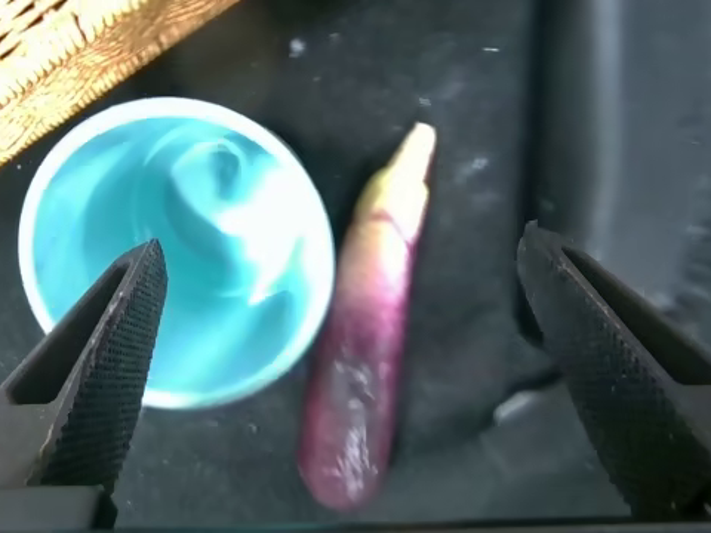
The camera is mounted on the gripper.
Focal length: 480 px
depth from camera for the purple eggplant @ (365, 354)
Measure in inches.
about 7.6 in
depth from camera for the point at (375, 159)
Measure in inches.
about 8.2 in
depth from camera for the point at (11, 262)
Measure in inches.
about 7.9 in
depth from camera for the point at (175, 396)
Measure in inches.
about 5.0 in
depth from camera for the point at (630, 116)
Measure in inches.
about 7.2 in
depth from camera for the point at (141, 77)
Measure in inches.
about 7.3 in
